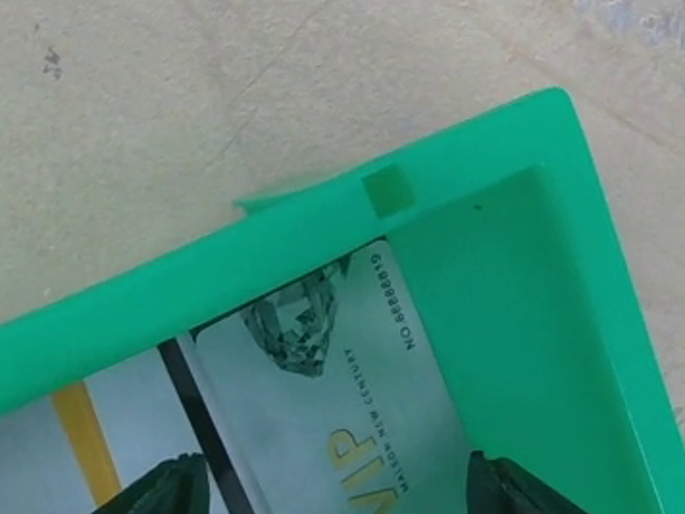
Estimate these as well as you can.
point x=387, y=447 depth estimate - 20.0 centimetres.
lens-to-point x=472, y=76 distance - 21.8 centimetres.
distance from point x=637, y=376 to point x=387, y=447 - 7.6 centimetres.
distant one of point x=381, y=257, point x=637, y=376 - Point x=381, y=257.
lens-to-point x=460, y=68 distance - 21.7 centimetres.
viewer distance to point x=381, y=266 - 20.0 centimetres.
